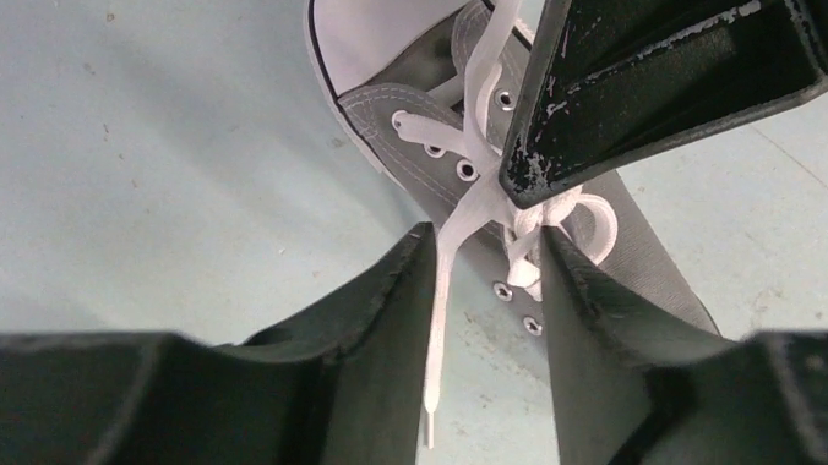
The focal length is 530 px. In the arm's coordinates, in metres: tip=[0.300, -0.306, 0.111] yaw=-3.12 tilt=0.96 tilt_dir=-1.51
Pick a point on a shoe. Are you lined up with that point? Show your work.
Shoe: at (417, 42)
Going straight down, the gripper lands at: (497, 226)
Gap right in the image ≈ -0.029 m
Gap up in the image ≈ 0.075 m
Image right, in the arm's axes = (cos(yaw), sin(yaw)) = (cos(-3.12), sin(-3.12)) = (-1.000, -0.022)
Image up, in the arm's axes = (-sin(yaw), cos(yaw)) = (0.022, -1.000)
Move = gap right * image right + gap up * image up = -0.029 * (-1.000, -0.022) + 0.075 * (0.022, -1.000) = (0.031, -0.074) m
Goal = tip + move = (0.300, -0.306) + (0.031, -0.074) = (0.331, -0.380) m
Distance to move = sqrt(0.031^2 + (-0.074)^2) = 0.080 m
Lined up (within 0.02 m)? 0.080 >= 0.02, so no
